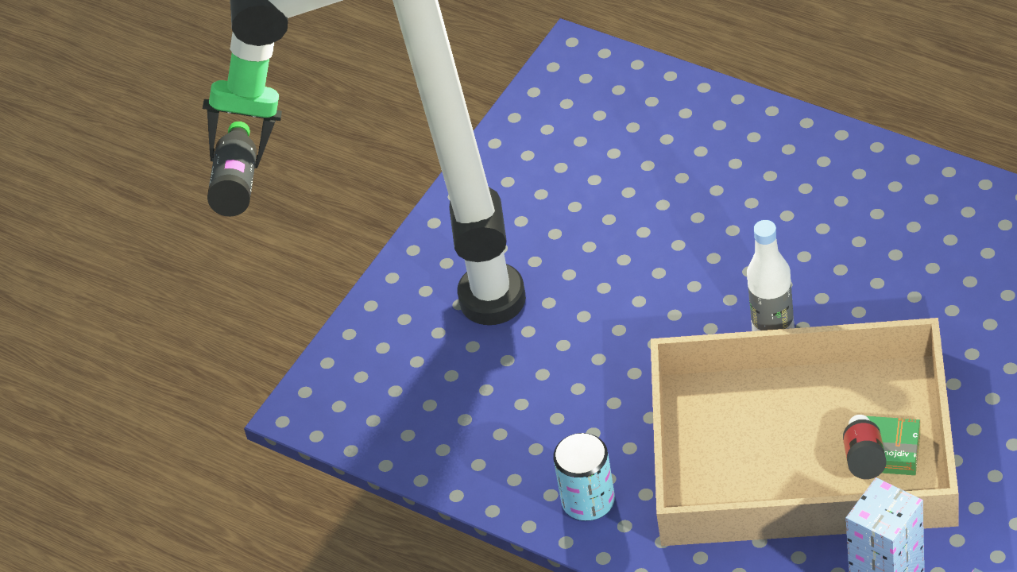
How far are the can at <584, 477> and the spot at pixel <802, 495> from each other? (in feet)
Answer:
1.0
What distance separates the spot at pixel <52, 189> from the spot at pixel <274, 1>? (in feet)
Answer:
5.8
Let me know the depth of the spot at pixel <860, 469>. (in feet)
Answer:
12.9
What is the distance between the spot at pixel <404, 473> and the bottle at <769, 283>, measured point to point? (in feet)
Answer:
1.9
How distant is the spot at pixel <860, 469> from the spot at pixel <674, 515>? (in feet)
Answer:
0.8
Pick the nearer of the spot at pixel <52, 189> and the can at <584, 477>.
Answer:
can at <584, 477>
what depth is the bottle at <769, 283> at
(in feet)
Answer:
13.3
